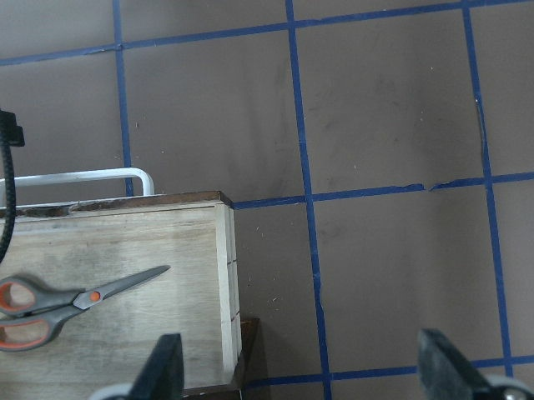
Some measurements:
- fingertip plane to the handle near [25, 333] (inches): 9
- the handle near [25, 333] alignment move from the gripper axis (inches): 11 to the left, then 4 down
